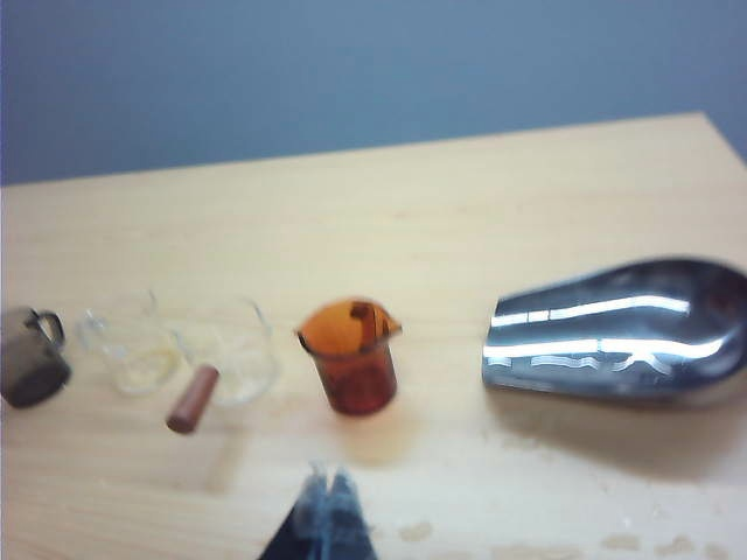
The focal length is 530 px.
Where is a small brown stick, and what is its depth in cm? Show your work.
Pixel: (193, 398)
Opposite edges: (176, 431), (215, 368)
Apparent size = √((215 - 176)² + (431 - 368)²) = 74 px
Real size ≈ 4.7 cm
Depth = focal length · real size / apparent size = 530 · 4.7 / 74 = 33.7 cm
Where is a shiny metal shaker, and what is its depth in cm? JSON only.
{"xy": [618, 334], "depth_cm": 35.2}
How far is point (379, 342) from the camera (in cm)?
32.4
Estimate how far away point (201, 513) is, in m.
0.318
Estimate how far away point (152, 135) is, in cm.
78.5
